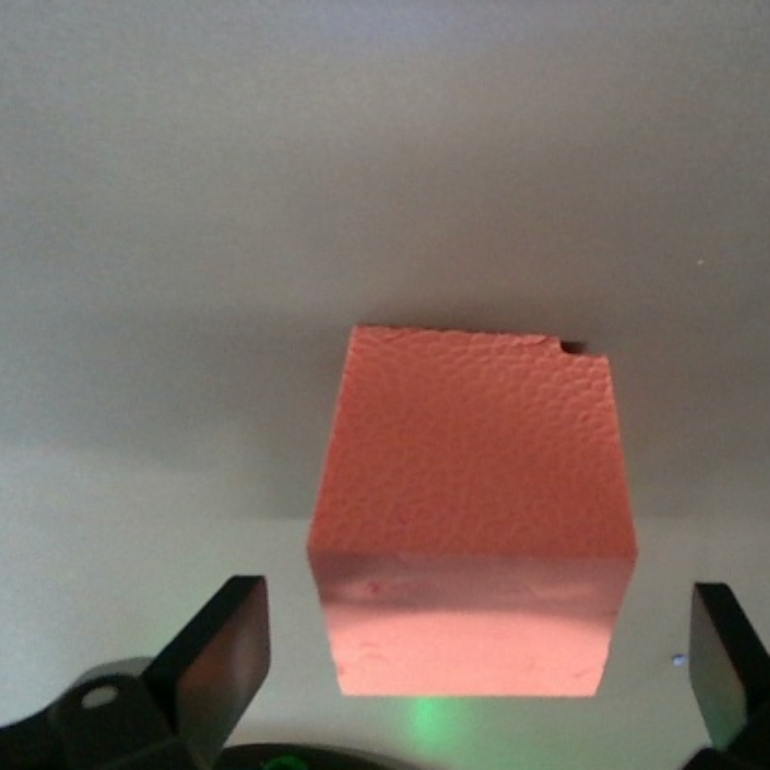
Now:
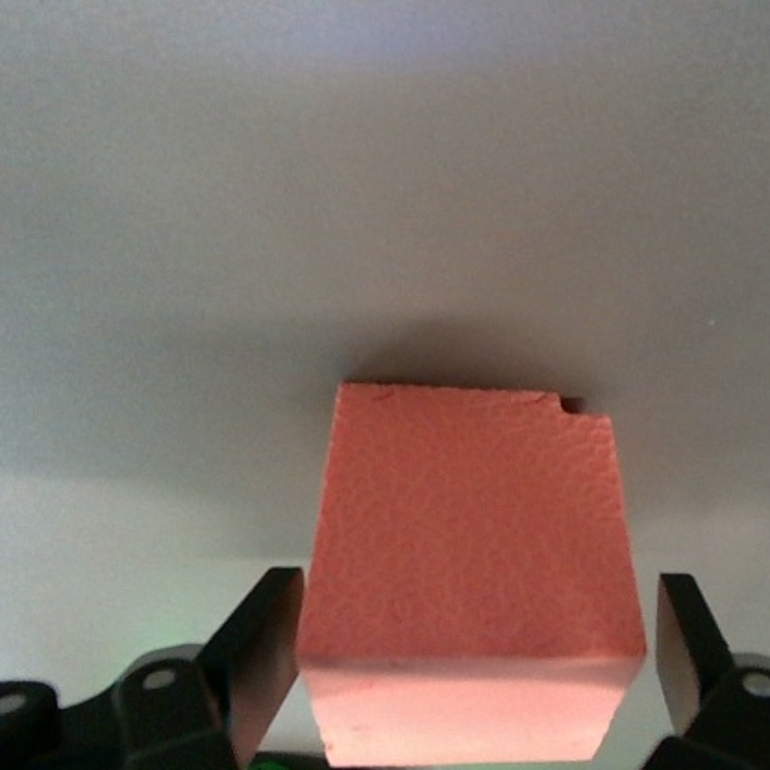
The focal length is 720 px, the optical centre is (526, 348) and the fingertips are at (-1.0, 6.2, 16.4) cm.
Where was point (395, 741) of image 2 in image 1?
[403, 664]
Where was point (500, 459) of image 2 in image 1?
[503, 392]
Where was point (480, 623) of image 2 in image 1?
[480, 525]
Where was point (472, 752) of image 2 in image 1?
[479, 681]
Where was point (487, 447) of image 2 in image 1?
[491, 381]
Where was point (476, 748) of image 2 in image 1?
[482, 677]
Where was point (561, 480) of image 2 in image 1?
[560, 409]
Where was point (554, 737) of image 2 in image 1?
[557, 665]
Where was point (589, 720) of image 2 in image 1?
[589, 645]
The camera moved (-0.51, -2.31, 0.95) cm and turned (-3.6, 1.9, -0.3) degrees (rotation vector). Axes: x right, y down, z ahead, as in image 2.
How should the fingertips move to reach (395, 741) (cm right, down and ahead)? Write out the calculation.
In image 1: (403, 664)
Lens distortion: small
Without the rotation = (403, 664) rotated by (3.6, -1.9, 0.3) degrees = (380, 612)
Parallax in y = 612 − 741 = -129 px
Pixels from centre = 612 − 348 = 264 px
Depth = (focal length × move down − pixels from centre × move ahead) / parallax = (720 × (-2.31) − 264 × 0.95) / (-129) = (-1663.2 − 250.8) / (-129) = -1914 / (-129) = 14.8 cm
Right of the camera = (x − centre x) × depth / focal length = (395 − 526) × 14.8 / 720 = -2.7 cm
Down from the camera = (y − centre y) × depth / focal length = (741 − 348) × 14.8 / 720 = 8.1 cm
From the fingertips = (right, down, depth) − fingertips = (-2.7, 8.1, 14.8) − (-1.0, 6.2, 16.4) = (-1.7, 1.9, -1.6) cm
Would the fingertips close on that exact spot? maybe
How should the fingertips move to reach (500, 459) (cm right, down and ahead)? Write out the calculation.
In image 1: (503, 392)
Lens distortion: small
Without the rotation = (503, 392) rotated by (3.6, -1.9, 0.3) degrees = (479, 347)
Parallax in y = 347 − 459 = -112 px
Pixels from centre = 347 − 348 = -1 px
Depth = (focal length × move down − pixels from centre × move ahead) / parallax = (720 × (-2.31) − (-1) × 0.95) / (-112) = (-1663.2 − (-0.95)) / (-112) = -1662.25 / (-112) = 14.8 cm
Right of the camera = (x − centre x) × depth / focal length = (500 − 526) × 14.8 / 720 = -0.5 cm
Down from the camera = (y − centre y) × depth / focal length = (459 − 348) × 14.8 / 720 = 2.3 cm
From the fingertips = (right, down, depth) − fingertips = (-0.5, 2.3, 14.8) − (-1.0, 6.2, 16.4) = (0.5, -3.9, -1.6) cm
Would the fingertips close on that exact spot? no
